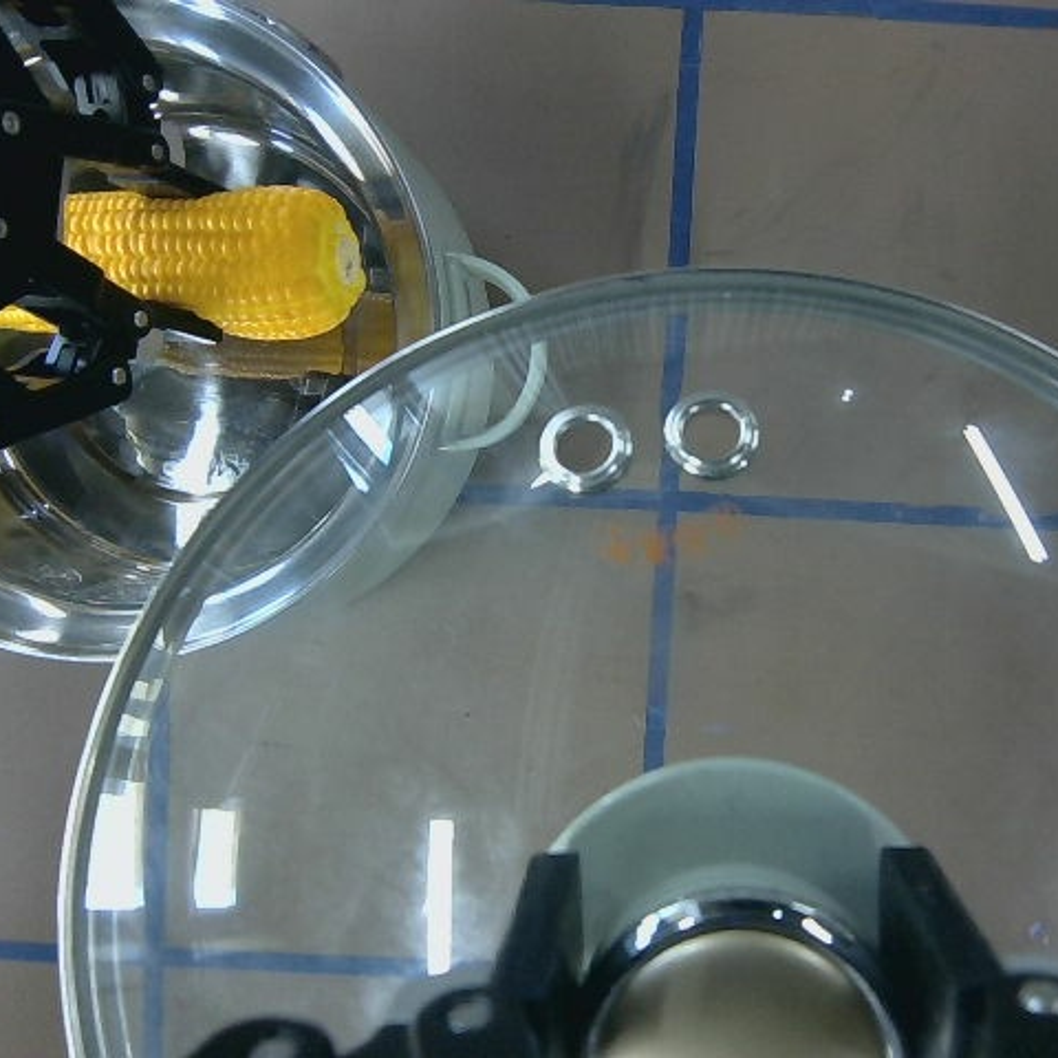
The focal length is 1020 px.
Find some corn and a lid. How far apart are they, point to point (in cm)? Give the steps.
Corn: pixel (261, 263), depth ≈ 33.6 cm
Lid: pixel (790, 616), depth ≈ 47.9 cm
Difference in the image plane ≈ 23.3 cm
Depth difference = 47.9 - 33.6 = 14.3 cm
Straight-line distance = √(difference in the image plane² + depth difference²) = √(23.3² + 14.3²) = 27.3 cm
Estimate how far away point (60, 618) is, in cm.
36.5
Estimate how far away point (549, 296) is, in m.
0.188
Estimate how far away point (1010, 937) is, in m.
0.461
